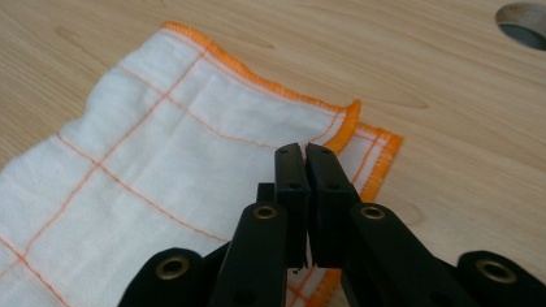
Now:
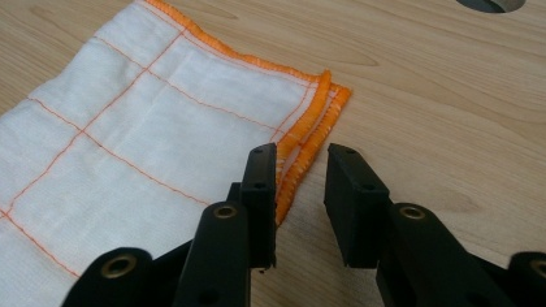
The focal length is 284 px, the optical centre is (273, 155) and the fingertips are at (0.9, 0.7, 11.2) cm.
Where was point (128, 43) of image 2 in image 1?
[146, 68]
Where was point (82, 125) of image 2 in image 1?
[98, 158]
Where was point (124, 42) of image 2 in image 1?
[142, 67]
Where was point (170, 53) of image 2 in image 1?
[191, 78]
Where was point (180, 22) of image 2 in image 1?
[200, 43]
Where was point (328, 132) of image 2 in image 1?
[379, 185]
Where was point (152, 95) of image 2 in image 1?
[172, 125]
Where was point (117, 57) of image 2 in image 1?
[135, 83]
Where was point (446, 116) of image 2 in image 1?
[506, 170]
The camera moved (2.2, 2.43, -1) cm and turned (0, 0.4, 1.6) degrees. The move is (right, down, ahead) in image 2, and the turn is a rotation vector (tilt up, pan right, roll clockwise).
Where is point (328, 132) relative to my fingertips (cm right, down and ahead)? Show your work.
Match in image 1: (379, 185)
Lens distortion: small
With the camera's turn undone = (379, 185) rotated by (0, -0.4, -1.6) degrees = (378, 182)
Shift in x = 378 - 328 = 50 px
Pixels from centre = 378 - 273 = 105 px
Depth = (focal length × move right - pixels from centre × move ahead) / shift = (284 × 2.2 - 105 × (-1)) / 50 = (624.8 - (-105)) / 50 = 729.8 / 50 = 14.6 cm
Right of the camera = (x - centre x) × depth / focal length = (328 - 273) × 14.6 / 284 = 2.8 cm
Down from the camera = (y - centre y) × depth / focal length = (132 - 155) × 14.6 / 284 = -1.2 cm
Offset = (right, down, depth) - fingertips = (2.8, -1.2, 14.6) - (0.9, 0.7, 11.2) = (1.9, -1.9, 3.4) cm
Would closing now pinch that exact spot? no
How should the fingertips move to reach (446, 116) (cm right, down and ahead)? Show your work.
Match in image 1: (506, 170)
Lens distortion: small
With the camera's turn undone = (506, 170) rotated by (0, -0.4, -1.6) degrees = (503, 163)
Shift in x = 503 - 446 = 57 px
Pixels from centre = 503 - 273 = 230 px
Depth = (focal length × move right - pixels from centre × move ahead) / shift = (284 × 2.2 - 230 × (-1)) / 57 = (624.8 - (-230)) / 57 = 854.8 / 57 = 15.0 cm
Right of the camera = (x - centre x) × depth / focal length = (446 - 273) × 15.0 / 284 = 9.1 cm
Down from the camera = (y - centre y) × depth / focal length = (116 - 155) × 15.0 / 284 = -2.1 cm
Offset = (right, down, depth) - fingertips = (9.1, -2.1, 15.0) - (0.9, 0.7, 11.2) = (8.2, -2.8, 3.8) cm
Would closing now pinch that exact spot? no
